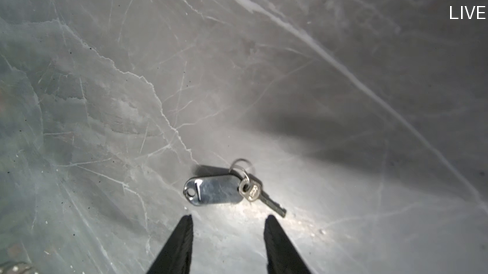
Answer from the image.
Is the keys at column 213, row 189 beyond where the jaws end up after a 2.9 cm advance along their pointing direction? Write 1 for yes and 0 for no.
1
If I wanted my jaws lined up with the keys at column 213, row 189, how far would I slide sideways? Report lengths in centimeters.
Left 0.8 cm.
